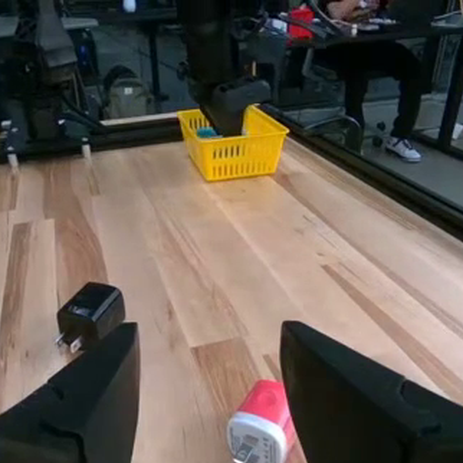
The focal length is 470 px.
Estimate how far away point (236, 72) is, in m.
0.53
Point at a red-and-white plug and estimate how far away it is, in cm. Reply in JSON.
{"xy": [259, 430], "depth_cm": 22.1}
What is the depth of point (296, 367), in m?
0.09
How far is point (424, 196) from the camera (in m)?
0.48
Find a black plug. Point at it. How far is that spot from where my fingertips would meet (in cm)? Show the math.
Where the fingertips would meet: pixel (217, 339), depth ≈ 10.9 cm
Black plug: pixel (89, 315), depth ≈ 30.9 cm
Ahead = object depth - fingertip depth = 30.9 - 10.9 = 20.0 cm
Right of the fingertips ≈ -6.5 cm
Down from the fingertips ≈ 1.8 cm
Distance = √(ahead² + right² + down²) = √(20.0² + (-6.5)² + 1.8²) = 21.1 cm
